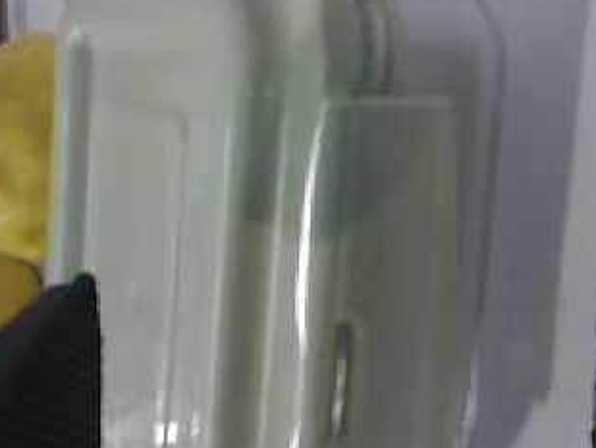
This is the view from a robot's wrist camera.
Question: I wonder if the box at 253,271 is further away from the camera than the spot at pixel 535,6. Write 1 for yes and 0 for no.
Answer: 0

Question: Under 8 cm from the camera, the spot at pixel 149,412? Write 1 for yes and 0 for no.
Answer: 0

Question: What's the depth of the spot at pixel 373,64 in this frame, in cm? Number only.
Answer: 13.8

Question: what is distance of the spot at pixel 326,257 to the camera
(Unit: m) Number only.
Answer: 0.140

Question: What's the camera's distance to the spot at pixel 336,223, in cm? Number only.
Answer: 13.9

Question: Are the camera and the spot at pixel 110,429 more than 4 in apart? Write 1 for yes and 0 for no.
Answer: 1

